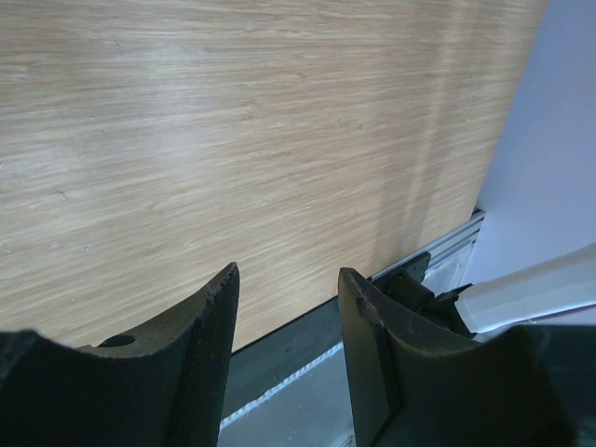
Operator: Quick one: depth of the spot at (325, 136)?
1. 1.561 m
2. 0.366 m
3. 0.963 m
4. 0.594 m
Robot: 2.
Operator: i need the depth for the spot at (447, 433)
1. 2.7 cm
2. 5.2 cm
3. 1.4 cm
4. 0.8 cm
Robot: 2.
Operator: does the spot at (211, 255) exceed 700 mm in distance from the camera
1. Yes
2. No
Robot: 2.
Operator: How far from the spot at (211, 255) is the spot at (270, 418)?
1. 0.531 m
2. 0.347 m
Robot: 2.
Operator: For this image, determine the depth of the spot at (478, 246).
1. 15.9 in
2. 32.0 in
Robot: 2.
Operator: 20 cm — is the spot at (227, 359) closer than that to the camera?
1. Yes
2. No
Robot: 1.
